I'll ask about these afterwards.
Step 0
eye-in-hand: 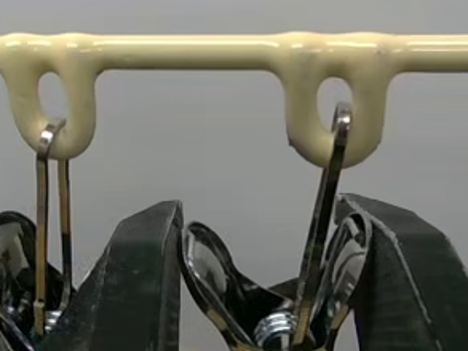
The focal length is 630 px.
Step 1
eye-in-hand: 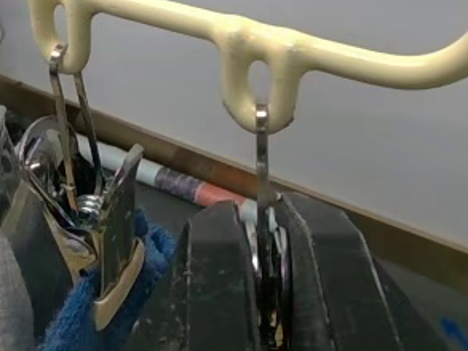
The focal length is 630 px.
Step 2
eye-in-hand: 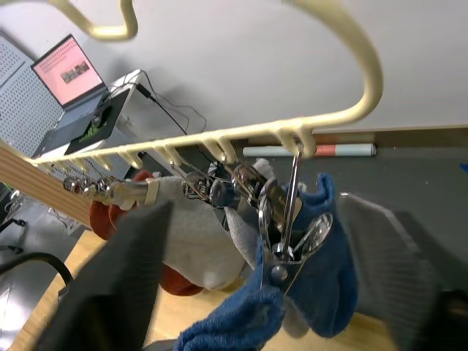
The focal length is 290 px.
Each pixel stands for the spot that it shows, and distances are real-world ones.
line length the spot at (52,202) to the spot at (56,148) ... 80.0 cm
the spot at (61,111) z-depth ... 149.2 cm
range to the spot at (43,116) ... 145.1 cm
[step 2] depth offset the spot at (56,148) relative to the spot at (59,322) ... 108.0 cm
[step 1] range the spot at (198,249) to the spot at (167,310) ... 1.0 cm
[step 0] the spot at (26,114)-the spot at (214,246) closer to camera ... The spot at (214,246)
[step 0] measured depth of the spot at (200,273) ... 9.7 cm
